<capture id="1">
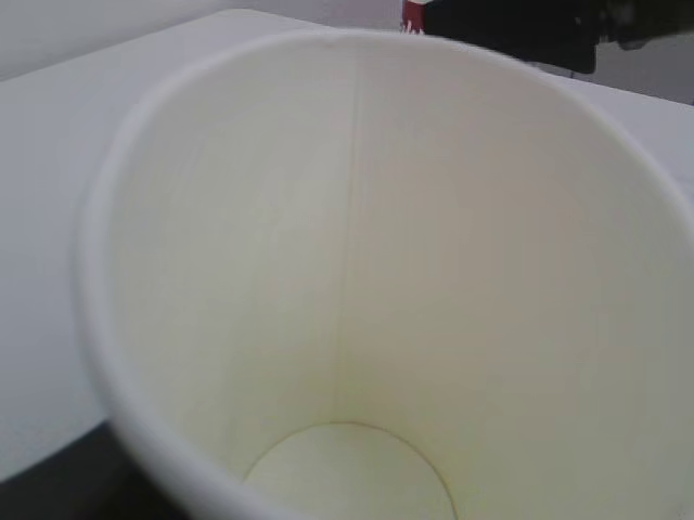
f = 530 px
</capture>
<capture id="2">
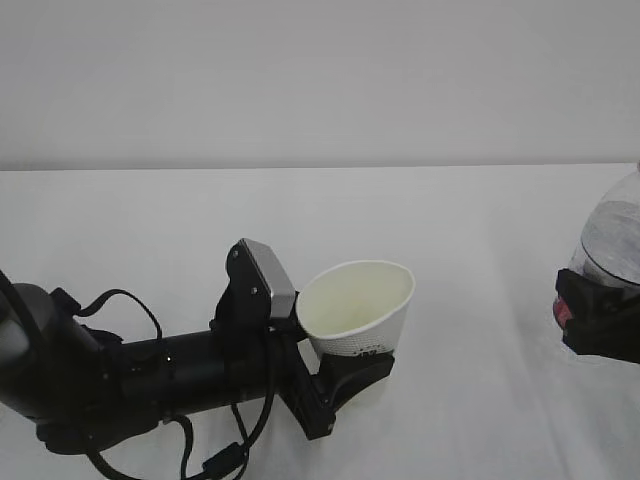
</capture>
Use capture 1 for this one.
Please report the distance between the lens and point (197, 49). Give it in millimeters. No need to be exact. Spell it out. four hundred eighty millimetres
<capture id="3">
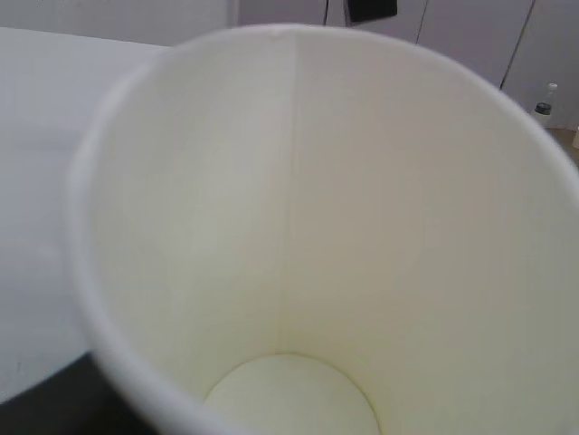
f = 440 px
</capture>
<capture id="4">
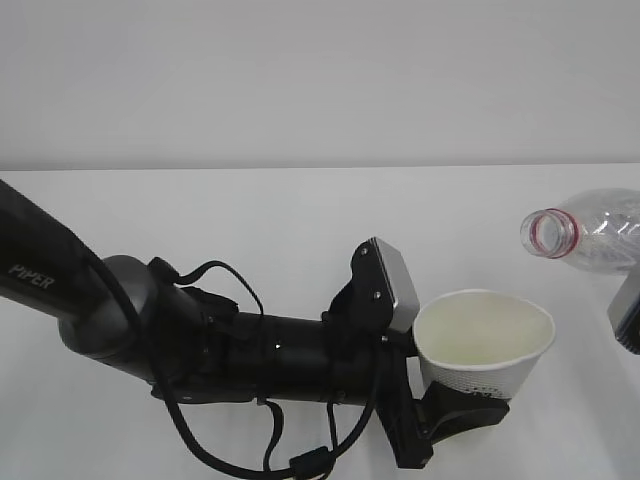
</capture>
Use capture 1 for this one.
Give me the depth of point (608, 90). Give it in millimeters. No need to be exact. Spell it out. four hundred eighty-eight millimetres
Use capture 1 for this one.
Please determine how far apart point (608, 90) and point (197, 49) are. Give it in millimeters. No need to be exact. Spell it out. three hundred seventy-two millimetres
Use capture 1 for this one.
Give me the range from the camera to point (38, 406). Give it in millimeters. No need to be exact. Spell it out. one hundred eighty millimetres
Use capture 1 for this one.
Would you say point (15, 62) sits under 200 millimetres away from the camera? no
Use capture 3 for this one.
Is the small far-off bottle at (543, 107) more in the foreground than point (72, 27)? no
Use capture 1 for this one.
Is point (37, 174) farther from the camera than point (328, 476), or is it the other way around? point (37, 174)
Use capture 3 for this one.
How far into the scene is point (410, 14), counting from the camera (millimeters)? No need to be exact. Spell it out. one thousand sixty-four millimetres
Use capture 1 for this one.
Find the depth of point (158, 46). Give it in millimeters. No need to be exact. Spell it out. four hundred seventy-eight millimetres
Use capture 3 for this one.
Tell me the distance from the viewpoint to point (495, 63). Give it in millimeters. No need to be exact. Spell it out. one thousand one hundred fifty-two millimetres
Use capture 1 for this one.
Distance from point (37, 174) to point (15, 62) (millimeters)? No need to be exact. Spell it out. one hundred seventy-seven millimetres
